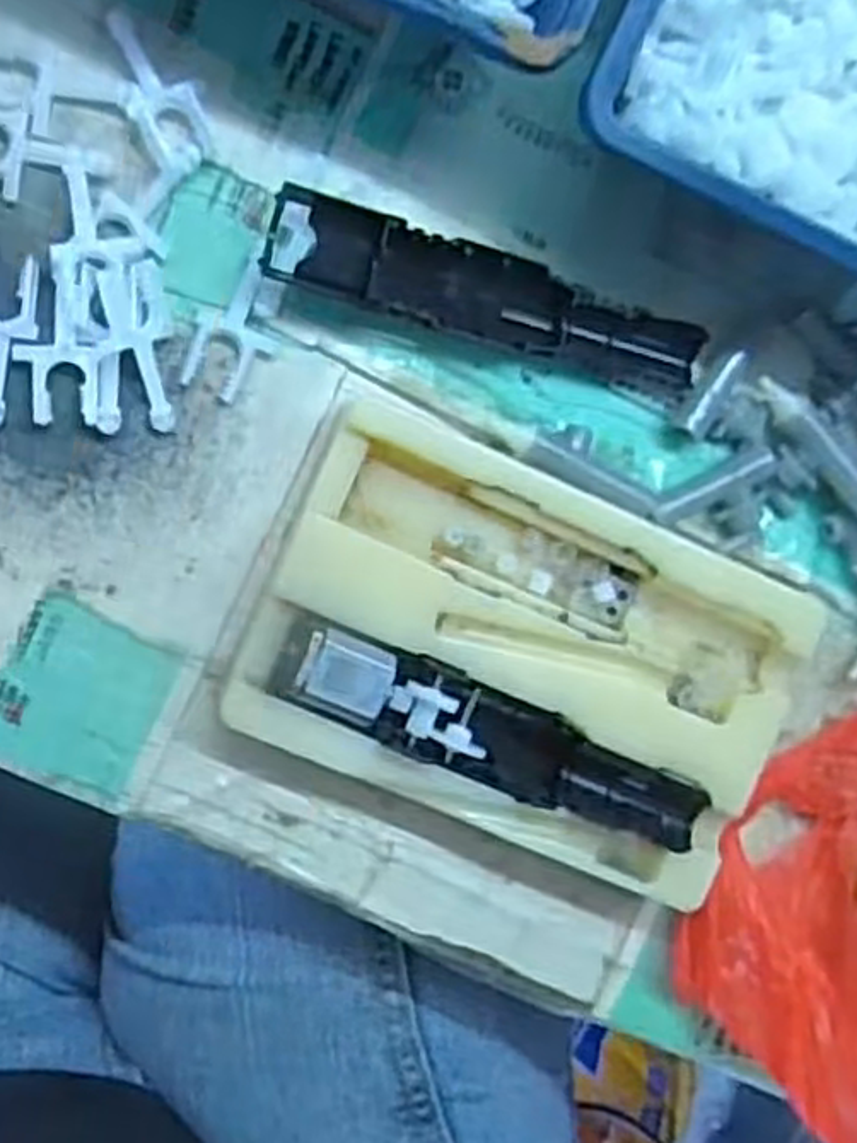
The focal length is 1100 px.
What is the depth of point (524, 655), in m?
0.274
